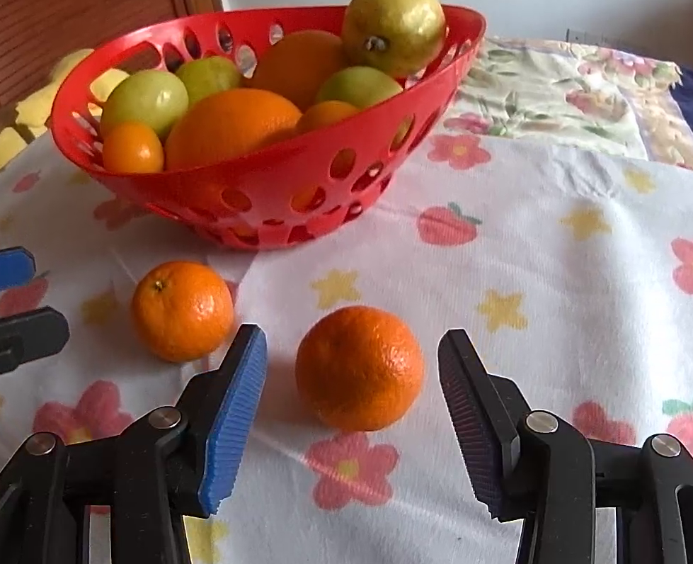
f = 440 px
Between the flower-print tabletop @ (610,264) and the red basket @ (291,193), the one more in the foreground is the red basket.
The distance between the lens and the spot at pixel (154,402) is 17.5 centimetres.
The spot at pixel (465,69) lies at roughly 15.0 centimetres from the camera.
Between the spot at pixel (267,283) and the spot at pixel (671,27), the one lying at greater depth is the spot at pixel (671,27).
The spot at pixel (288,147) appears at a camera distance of 13.4 centimetres.
